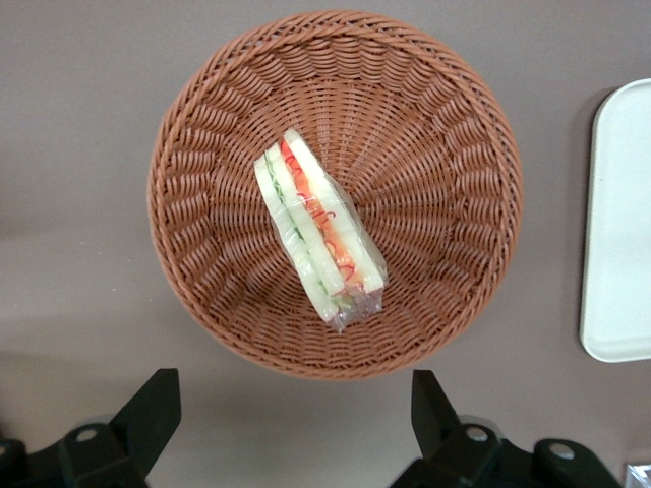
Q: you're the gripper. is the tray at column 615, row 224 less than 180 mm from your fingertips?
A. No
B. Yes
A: A
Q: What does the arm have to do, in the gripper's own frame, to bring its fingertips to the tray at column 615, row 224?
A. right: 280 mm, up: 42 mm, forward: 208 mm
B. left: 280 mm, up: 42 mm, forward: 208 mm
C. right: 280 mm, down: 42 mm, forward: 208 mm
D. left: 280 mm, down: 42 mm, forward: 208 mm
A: A
